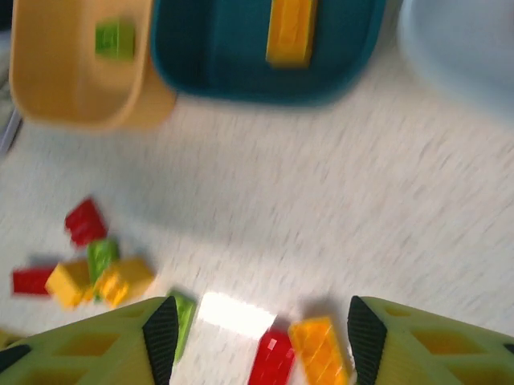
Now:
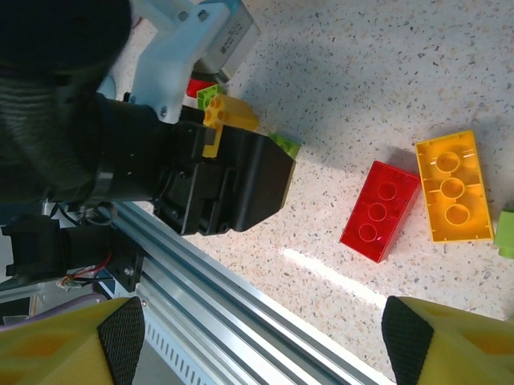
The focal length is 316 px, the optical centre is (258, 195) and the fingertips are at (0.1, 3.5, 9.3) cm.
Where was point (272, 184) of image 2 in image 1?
out of view
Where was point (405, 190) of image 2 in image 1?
[288, 359]
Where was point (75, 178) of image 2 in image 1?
out of view
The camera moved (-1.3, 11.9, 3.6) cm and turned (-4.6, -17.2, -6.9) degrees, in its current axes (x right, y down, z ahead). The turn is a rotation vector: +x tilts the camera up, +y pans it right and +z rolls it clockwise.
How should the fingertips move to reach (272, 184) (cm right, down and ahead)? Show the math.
Same point in image 1: out of view, so can't triangulate
Estimated depth ≈ 19.4 cm
Right of the camera = (x - centre x) · depth / focal length = (272 - 258) · 19.4 / 316 = 0.9 cm
Down from the camera = (y - centre y) · depth / focal length = (184 - 195) · 19.4 / 316 = -0.7 cm
From the fingertips = (right, down, depth) - fingertips = (0.9, -0.7, 19.4) - (0.1, 3.5, 9.3) = (0.8, -4.2, 10.1) cm
Between the fingers? no
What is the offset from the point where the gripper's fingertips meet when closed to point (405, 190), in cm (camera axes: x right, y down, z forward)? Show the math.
Same point in image 1: (288, 359)
Lens distortion: small
Corrected for the turn = (288, 359) rotated by (4.6, 17.2, 6.9) degrees = (366, 346)
Disparity in y = 346 - 190 = 156 px
Pixels from centre = 346 - 195 = 151 px
Depth = (focal length · move down - pixels from centre · move ahead) / disparity = (316 · 11.9 - 151 · 3.6) / 156 = (3760.4 - 543.6) / 156 = 3216.8 / 156 = 20.6 cm
Right of the camera = (x - centre x) · depth / focal length = (405 - 258) · 20.6 / 316 = 9.6 cm
Down from the camera = (y - centre y) · depth / focal length = (190 - 195) · 20.6 / 316 = -0.3 cm
From the fingertips = (right, down, depth) - fingertips = (9.6, -0.3, 20.6) - (0.1, 3.5, 9.3) = (9.5, -3.8, 11.3) cm
Between the fingers? no
